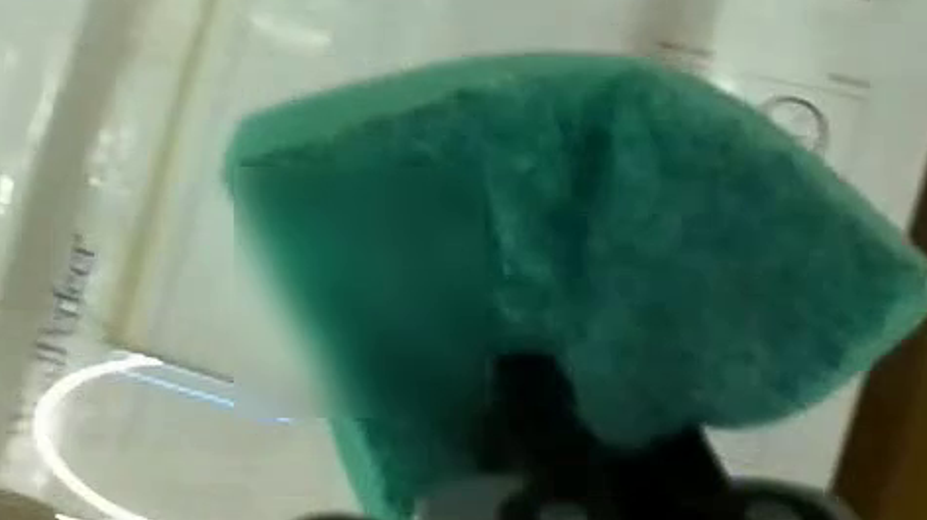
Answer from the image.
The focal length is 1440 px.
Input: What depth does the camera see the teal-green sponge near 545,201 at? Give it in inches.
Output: 6.0 in
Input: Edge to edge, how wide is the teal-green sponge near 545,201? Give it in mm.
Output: 42 mm
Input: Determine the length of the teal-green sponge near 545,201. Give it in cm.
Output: 5.9 cm
